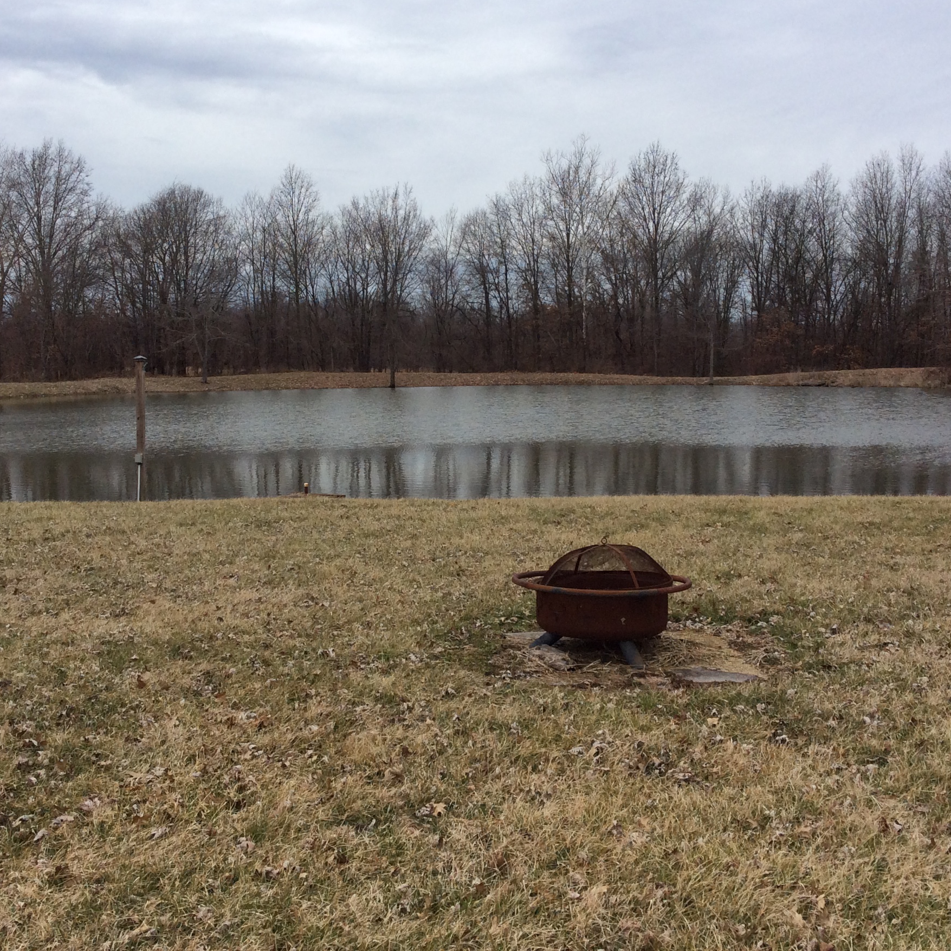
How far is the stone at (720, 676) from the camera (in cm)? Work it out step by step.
Endpoints: (673, 675), (755, 675)
True span: about 37.3 cm
Span in pixels = 755 - 673 = 82 px
Focal length: about 1290 px
Depth = focal length * true span / span in pixels = 1290 * 37.3 / 82 = 586.8 cm
